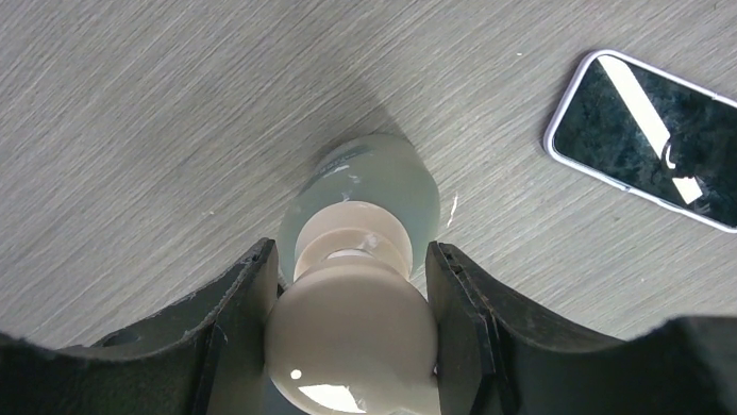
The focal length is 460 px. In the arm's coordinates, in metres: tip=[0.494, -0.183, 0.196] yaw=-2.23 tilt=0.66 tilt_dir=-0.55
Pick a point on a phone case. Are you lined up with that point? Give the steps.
Phone case: at (557, 156)
Spot straight below the gripper: (358, 247)
Error right in the image ≈ 0.116 m
Error up in the image ≈ 0.007 m
Image right, in the arm's axes = (cos(yaw), sin(yaw)) = (cos(-2.23), sin(-2.23)) = (-0.612, -0.790)
Image up, in the arm's axes = (-sin(yaw), cos(yaw)) = (0.790, -0.612)
Move = error right × image right + error up × image up = 0.116 × (-0.612, -0.790) + 0.007 × (0.790, -0.612) = (-0.065, -0.096) m
Target = tip + move = (0.494, -0.183) + (-0.065, -0.096) = (0.429, -0.279) m
Distance to move = √((-0.065)² + (-0.096)²) = 0.116 m
Lined up (within 0.02 m)? 0.116 ≥ 0.02, so no
